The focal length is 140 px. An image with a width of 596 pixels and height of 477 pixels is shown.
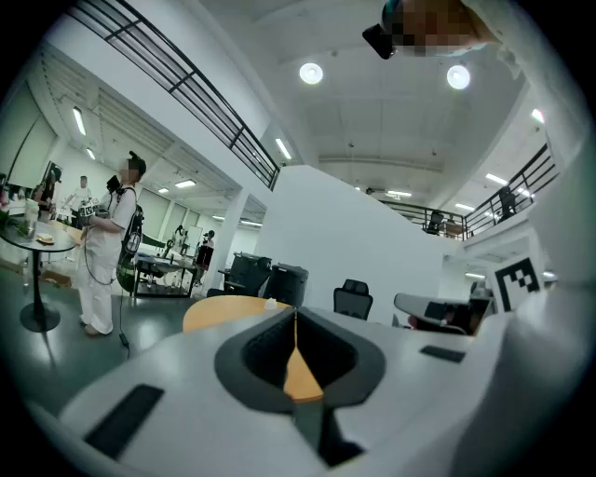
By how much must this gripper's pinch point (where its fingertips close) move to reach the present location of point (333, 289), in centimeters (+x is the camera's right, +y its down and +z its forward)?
(64.1, 86.8, 231.1)

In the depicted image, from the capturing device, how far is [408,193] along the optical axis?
19.405ft

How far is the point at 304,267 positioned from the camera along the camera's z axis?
105.82 inches

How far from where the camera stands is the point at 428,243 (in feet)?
6.774

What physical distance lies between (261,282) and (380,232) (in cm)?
223.5

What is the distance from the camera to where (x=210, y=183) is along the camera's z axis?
315.0 centimetres

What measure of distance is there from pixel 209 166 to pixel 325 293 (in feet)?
10.020

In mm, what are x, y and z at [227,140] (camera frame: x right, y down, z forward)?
(-1371, -1922, 2246)

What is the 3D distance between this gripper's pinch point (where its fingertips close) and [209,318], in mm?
720

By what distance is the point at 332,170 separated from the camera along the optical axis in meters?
6.664

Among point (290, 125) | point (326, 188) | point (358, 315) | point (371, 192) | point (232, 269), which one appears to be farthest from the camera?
point (371, 192)

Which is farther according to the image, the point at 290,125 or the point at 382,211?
the point at 290,125

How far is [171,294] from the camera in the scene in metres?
1.761

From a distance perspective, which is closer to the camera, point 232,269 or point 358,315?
point 358,315

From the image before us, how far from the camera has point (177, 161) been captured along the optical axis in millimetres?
2235

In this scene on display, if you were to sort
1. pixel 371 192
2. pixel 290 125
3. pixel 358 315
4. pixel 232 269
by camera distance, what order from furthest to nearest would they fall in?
pixel 371 192 > pixel 290 125 > pixel 232 269 > pixel 358 315

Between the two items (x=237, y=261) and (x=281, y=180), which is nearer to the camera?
(x=237, y=261)

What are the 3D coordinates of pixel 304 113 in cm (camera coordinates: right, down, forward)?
(21.2, -440.7, 396.6)

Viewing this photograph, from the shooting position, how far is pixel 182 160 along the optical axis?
2.256 meters

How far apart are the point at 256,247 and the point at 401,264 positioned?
3.001 meters

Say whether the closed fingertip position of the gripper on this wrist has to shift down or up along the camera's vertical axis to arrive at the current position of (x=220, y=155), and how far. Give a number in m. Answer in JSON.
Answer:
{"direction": "up", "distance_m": 1.483}

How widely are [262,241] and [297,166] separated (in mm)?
2178

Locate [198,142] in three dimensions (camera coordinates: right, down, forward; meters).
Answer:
(-1.504, -1.467, 1.620)

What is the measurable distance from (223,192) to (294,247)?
2.497 metres

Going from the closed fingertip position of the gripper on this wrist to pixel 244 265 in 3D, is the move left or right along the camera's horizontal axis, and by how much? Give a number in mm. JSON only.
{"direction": "left", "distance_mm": 907}

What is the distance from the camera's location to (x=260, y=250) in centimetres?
311.2

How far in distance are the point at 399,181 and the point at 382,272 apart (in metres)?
5.882
